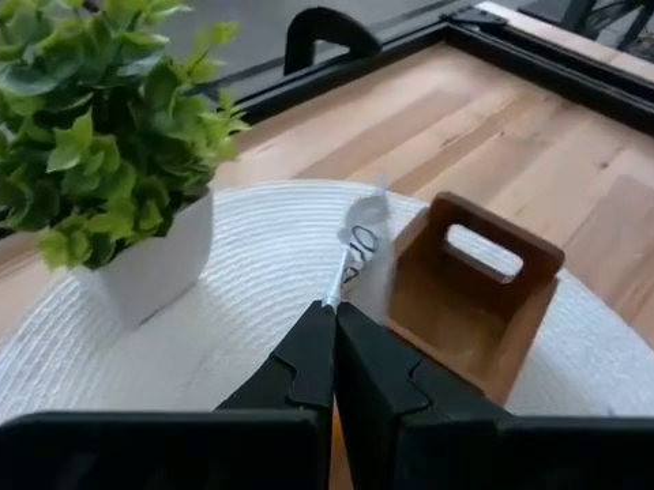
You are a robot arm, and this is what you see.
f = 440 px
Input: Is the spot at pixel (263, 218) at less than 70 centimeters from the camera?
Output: Yep
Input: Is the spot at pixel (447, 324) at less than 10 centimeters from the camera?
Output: Nope
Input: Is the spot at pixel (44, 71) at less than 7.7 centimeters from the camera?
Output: Nope
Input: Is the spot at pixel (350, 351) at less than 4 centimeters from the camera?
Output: Nope
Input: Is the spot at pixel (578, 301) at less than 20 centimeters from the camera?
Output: Nope
